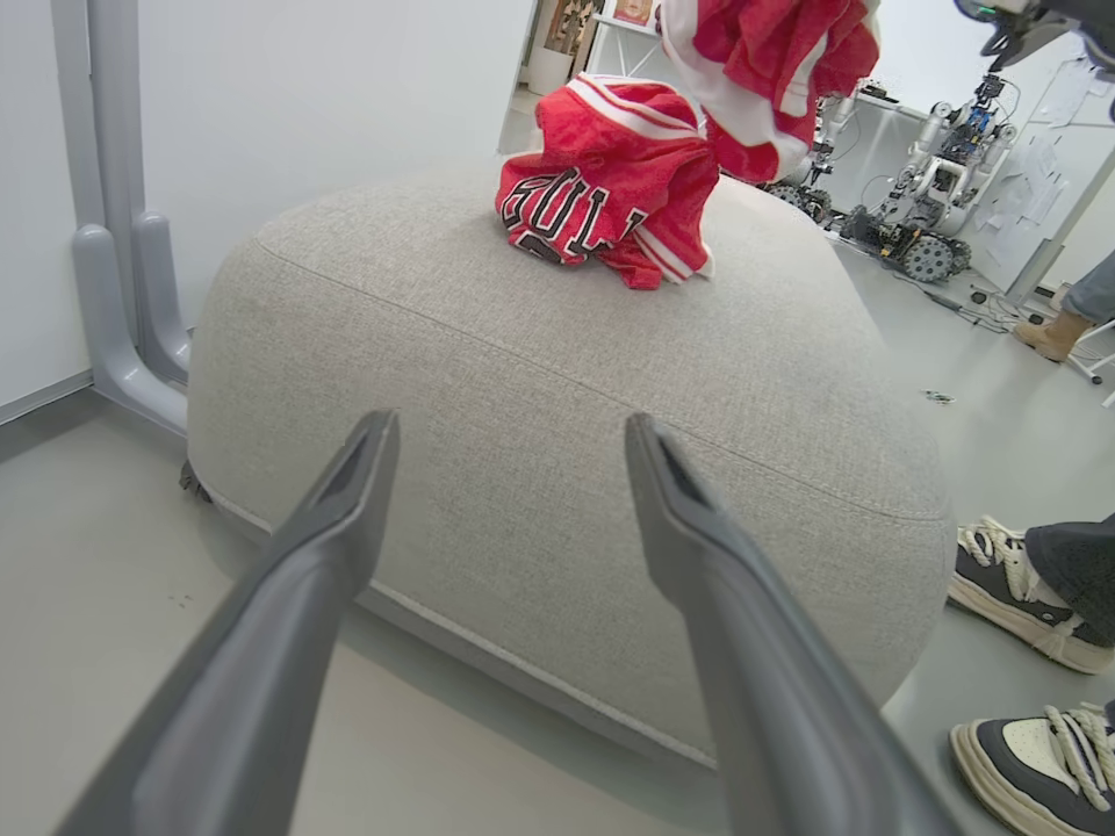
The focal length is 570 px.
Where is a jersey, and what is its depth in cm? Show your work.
Pixel: (604, 195)
Edge pixels: (503, 169), (709, 191)
Apparent size = √((709 − 503)² + (191 − 169)²) = 207 px
Real size ≈ 15.0 cm
Distance = focal length × real size / apparent size = 570 × 15.0 / 207 = 41.3 cm
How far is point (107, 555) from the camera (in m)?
0.52
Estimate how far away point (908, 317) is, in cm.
224.0
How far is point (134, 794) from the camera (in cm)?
4.8
